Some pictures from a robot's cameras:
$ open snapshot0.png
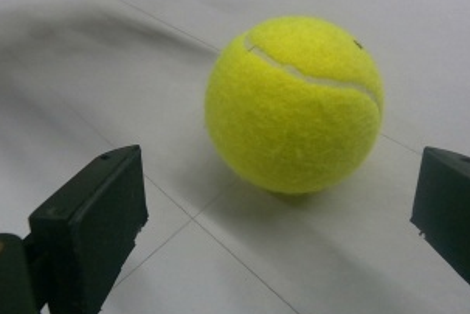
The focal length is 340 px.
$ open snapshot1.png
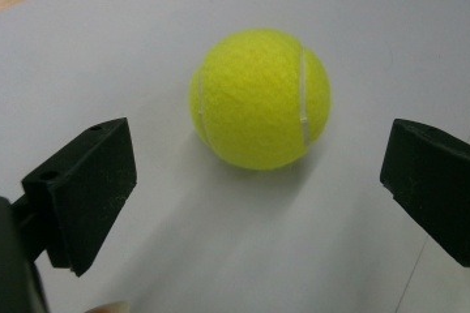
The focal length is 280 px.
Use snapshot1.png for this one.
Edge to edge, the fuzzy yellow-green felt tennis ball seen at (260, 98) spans 5.9cm.
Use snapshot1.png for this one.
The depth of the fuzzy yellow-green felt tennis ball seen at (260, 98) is 10.7cm.
